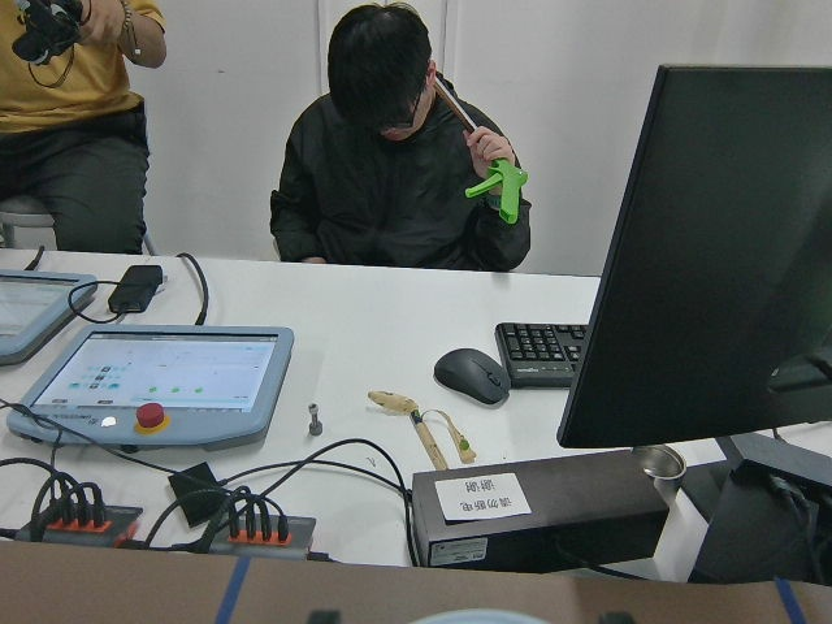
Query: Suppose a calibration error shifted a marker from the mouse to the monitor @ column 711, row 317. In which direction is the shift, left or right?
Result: right
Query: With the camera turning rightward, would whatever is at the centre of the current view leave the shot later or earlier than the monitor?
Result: earlier
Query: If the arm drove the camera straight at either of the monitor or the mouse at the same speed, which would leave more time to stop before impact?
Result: the mouse
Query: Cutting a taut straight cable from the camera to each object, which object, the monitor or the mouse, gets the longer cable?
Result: the mouse
